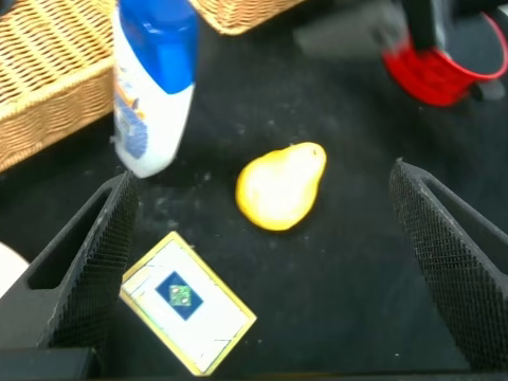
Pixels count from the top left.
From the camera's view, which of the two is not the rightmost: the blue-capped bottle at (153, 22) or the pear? the blue-capped bottle
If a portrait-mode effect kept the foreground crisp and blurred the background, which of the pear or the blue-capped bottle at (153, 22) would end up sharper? the blue-capped bottle
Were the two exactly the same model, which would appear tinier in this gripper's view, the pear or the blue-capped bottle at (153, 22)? the pear
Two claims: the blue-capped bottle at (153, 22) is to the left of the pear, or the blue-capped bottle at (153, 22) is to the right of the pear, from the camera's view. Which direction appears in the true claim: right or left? left
